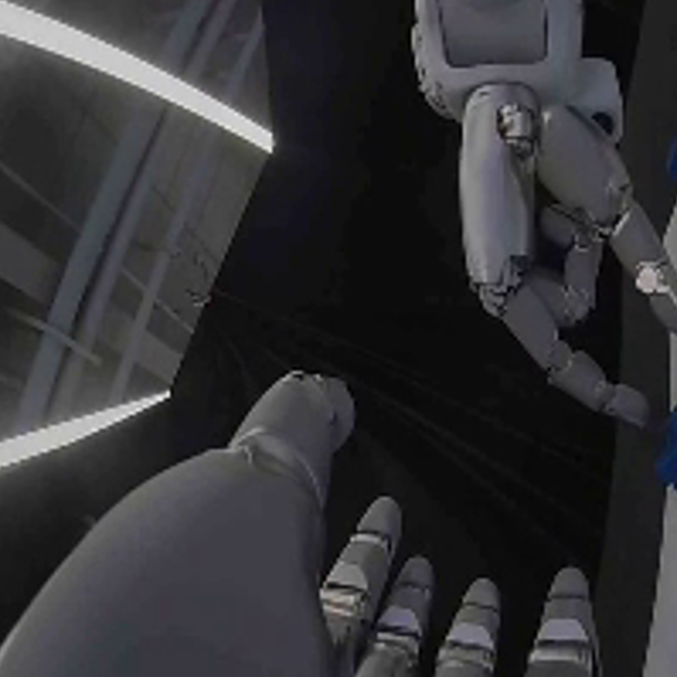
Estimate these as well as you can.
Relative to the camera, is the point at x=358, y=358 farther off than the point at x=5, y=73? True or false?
False
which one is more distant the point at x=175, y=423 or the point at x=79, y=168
point at x=79, y=168
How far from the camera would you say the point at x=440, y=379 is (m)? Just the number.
1.25
